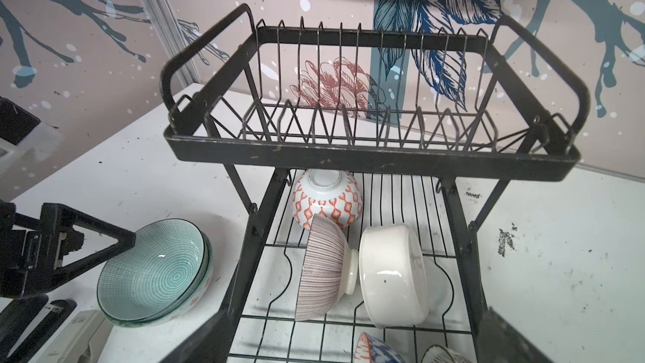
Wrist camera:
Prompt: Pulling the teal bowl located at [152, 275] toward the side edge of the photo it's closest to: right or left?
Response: left

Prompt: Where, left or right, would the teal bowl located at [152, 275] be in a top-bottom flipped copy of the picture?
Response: left

